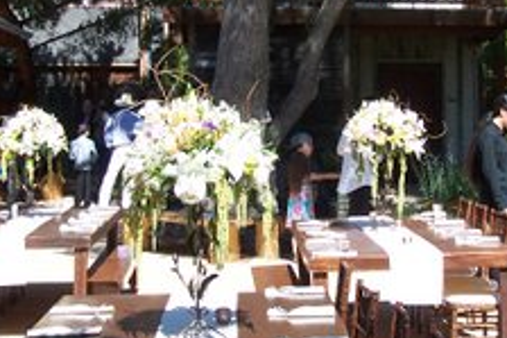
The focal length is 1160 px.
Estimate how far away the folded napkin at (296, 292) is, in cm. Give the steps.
Edge pixels: (263, 291), (327, 293)
Actual span ≈ 31.3 cm
Span in the image = sqrt((327 - 263)^2 + (293 - 291)^2) = 64 px
Distance from the camera = focal length * actual span / span in the image = 1160 * 31.3 / 64 = 567.3 cm
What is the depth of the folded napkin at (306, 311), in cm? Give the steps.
Edge pixels: (267, 313), (335, 312)
Actual span ≈ 30.5 cm
Span in the image = sqrt((335 - 267)^2 + (313 - 312)^2) = 68 px
Distance from the camera = focal length * actual span / span in the image = 1160 * 30.5 / 68 = 520.3 cm
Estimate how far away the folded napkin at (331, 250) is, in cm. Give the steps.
Edge pixels: (305, 247), (357, 250)
Actual span ≈ 32.9 cm
Span in the image = sqrt((357 - 305)^2 + (250 - 247)^2) = 52 px
Distance from the camera = focal length * actual span / span in the image = 1160 * 32.9 / 52 = 733.9 cm
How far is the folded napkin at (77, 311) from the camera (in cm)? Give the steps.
Edge pixels: (51, 308), (114, 312)
Actual span ≈ 29.5 cm
Span in the image = sqrt((114 - 51)^2 + (312 - 308)^2) = 63 px
Distance from the camera = focal length * actual span / span in the image = 1160 * 29.5 / 63 = 543.2 cm
